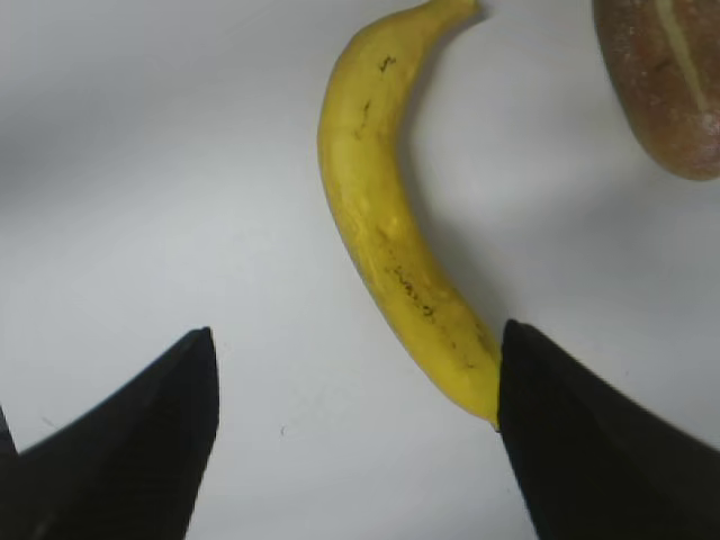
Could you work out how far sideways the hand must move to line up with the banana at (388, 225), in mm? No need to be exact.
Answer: Right by 16 mm
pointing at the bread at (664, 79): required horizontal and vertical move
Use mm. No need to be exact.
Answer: Right by 119 mm, then up by 45 mm
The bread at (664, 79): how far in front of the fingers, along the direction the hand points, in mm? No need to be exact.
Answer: Roughly 116 mm
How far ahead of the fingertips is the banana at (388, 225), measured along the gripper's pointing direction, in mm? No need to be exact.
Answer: Roughly 119 mm
